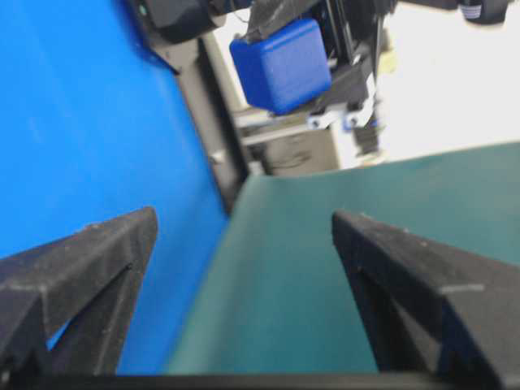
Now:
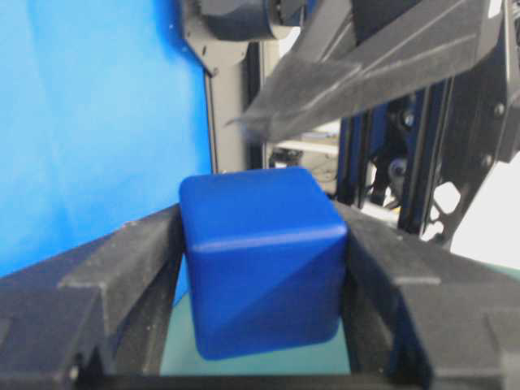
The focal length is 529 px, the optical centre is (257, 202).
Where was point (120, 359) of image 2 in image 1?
on the gripper
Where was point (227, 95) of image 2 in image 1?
[194, 89]
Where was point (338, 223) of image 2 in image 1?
moved
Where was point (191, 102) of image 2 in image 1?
[170, 100]
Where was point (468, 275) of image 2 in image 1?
on the gripper
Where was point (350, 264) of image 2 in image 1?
on the gripper
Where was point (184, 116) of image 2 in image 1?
[168, 111]
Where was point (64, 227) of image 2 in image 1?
hidden
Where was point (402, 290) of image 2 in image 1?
on the gripper
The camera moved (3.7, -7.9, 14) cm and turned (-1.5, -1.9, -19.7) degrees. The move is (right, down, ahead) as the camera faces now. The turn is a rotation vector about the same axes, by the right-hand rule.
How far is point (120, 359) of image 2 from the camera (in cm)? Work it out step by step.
Match in image 1: it moves with the camera, so can't triangulate
Depth ≈ 11.4 cm
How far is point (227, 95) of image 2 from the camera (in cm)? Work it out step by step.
Match in image 1: (194, 89)
Lens distortion: small
With the camera's turn undone = (194, 89) rotated by (1.5, 1.9, 19.7) degrees = (255, 63)
Shift in y = 63 - 95 = -32 px
Pixels from centre = 63 - 202 = -139 px
Depth = (focal length × move down - pixels from centre × move ahead) / shift = (529 × (-7.9) - (-139) × 14) / (-32) = (-4179.1 - (-1946)) / (-32) = -2233.1 / (-32) = 69.8 cm
